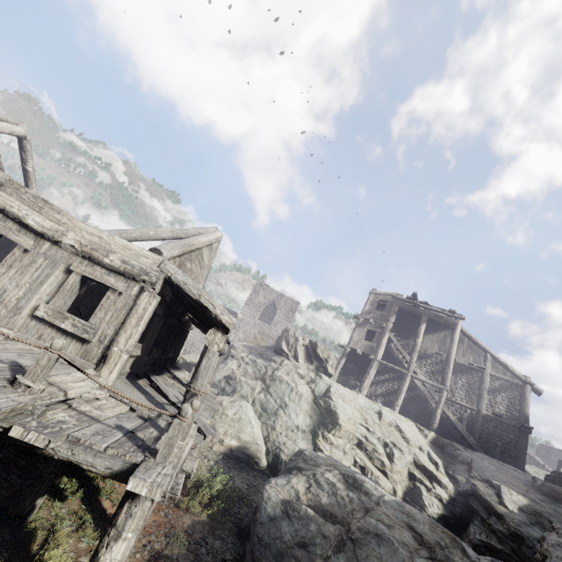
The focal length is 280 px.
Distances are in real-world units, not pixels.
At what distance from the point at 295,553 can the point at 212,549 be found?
2.12m

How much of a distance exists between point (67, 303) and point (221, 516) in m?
7.35

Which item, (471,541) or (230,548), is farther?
(471,541)

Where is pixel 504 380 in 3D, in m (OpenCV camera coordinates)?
(16.06, 7.16, 20.19)

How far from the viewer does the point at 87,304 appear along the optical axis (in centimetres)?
879

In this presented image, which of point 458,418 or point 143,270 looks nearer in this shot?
point 143,270

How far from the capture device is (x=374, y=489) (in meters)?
7.30

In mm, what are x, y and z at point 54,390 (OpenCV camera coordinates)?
(-3596, 1739, 4469)

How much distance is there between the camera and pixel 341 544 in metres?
6.12

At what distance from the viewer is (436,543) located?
5758 millimetres

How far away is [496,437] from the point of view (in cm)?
1864

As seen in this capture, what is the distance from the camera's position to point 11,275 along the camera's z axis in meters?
6.46

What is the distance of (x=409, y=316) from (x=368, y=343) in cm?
517

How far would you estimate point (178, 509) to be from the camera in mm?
7574

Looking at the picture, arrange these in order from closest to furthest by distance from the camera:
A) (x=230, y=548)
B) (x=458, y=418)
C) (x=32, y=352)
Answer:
(x=32, y=352), (x=230, y=548), (x=458, y=418)

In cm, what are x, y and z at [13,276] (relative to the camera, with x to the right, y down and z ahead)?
(-614, -11, 646)

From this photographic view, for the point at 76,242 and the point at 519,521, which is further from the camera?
the point at 519,521

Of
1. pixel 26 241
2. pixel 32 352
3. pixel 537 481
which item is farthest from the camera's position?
pixel 537 481

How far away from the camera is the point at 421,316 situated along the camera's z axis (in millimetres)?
21953

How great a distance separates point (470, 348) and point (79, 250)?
25.4m

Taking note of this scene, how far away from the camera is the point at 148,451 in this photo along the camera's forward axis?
418 cm

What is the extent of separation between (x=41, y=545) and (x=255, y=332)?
27.8 meters

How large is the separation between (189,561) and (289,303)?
2852cm
